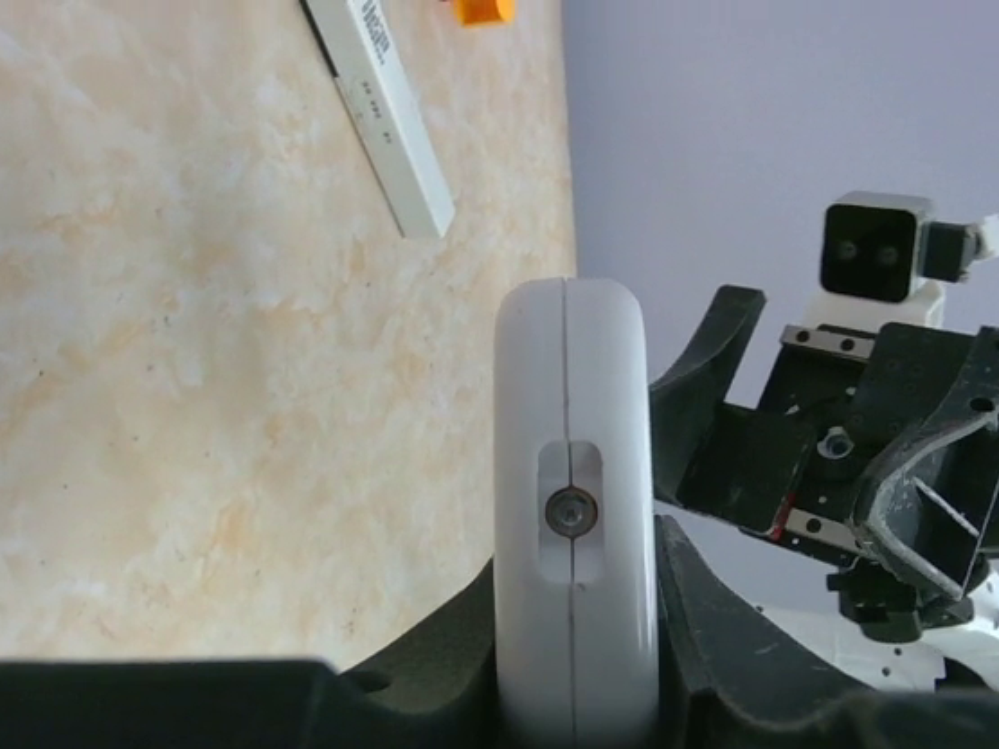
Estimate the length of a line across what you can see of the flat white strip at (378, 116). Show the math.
True size: about 3.5 cm
Edge pixels: (355, 126), (417, 101)
Size in the image = sqrt((417 - 355)^2 + (126 - 101)^2) = 67 px
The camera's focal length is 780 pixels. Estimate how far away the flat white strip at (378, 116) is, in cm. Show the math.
Distance = focal length * true size / size in the image = 780 * 3.5 / 67 = 40.7 cm
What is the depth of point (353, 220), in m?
0.405
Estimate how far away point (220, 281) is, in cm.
31.2
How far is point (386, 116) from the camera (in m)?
0.396
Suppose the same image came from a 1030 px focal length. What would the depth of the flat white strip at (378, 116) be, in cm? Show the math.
Distance = focal length * true size / size in the image = 1030 * 3.5 / 67 = 53.8 cm
